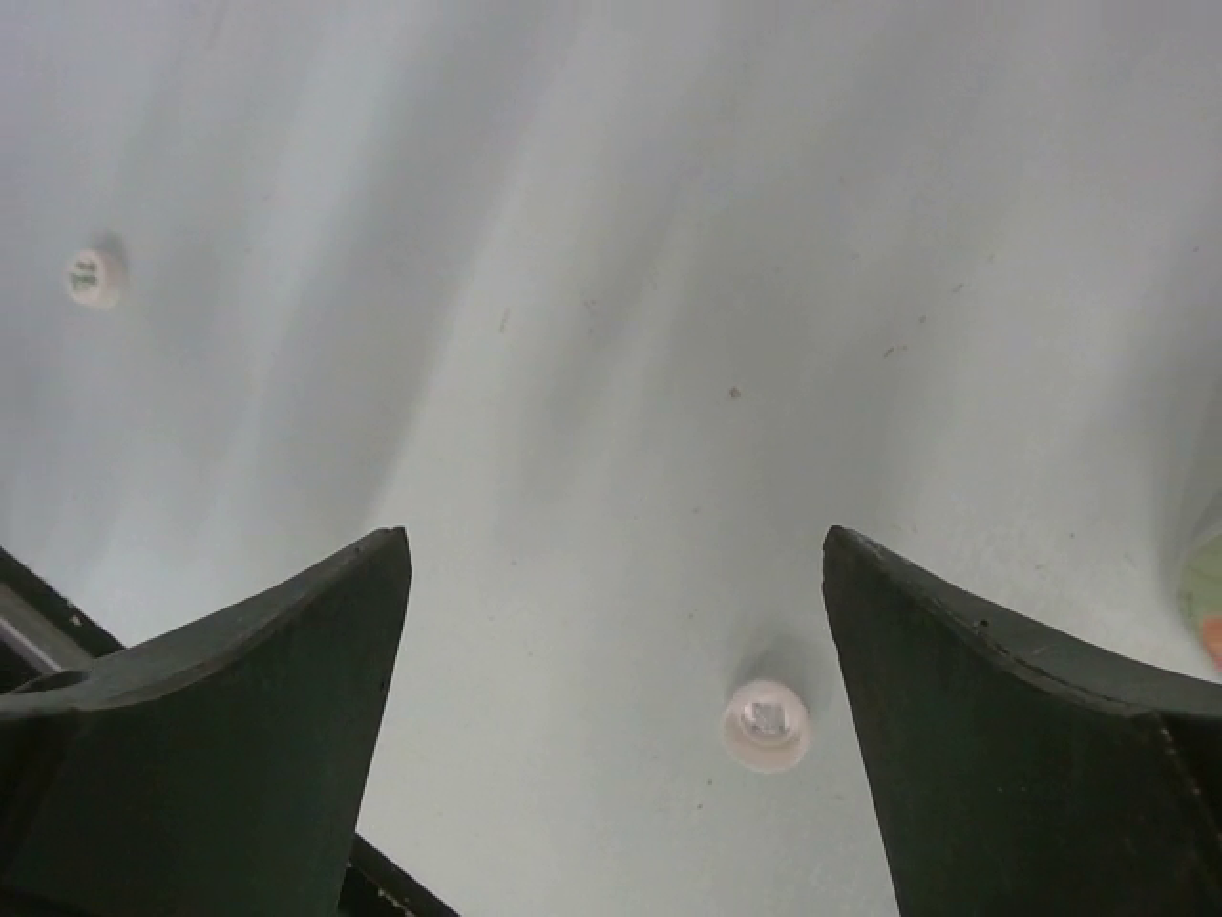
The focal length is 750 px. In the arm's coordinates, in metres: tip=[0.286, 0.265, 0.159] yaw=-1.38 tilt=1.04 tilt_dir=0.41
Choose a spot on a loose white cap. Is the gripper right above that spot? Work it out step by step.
Loose white cap: at (766, 725)
Spot straight below the gripper: (751, 548)
Offset right in the picture ≈ 0.003 m
Offset up in the picture ≈ -0.066 m
Picture right, in the arm's axes = (cos(yaw), sin(yaw)) = (cos(-1.38), sin(-1.38)) = (0.190, -0.982)
Picture up, in the arm's axes = (-sin(yaw), cos(yaw)) = (0.982, 0.190)
Move = offset right × picture right + offset up × picture up = 0.003 × (0.190, -0.982) + (-0.066) × (0.982, 0.190) = (-0.064, -0.015) m
Target = tip + move = (0.286, 0.265) + (-0.064, -0.015) = (0.222, 0.250) m
Length of the move = √((-0.064)² + (-0.015)²) = 0.066 m
Lined up (within 0.02 m)? 0.066 ≥ 0.02, so no
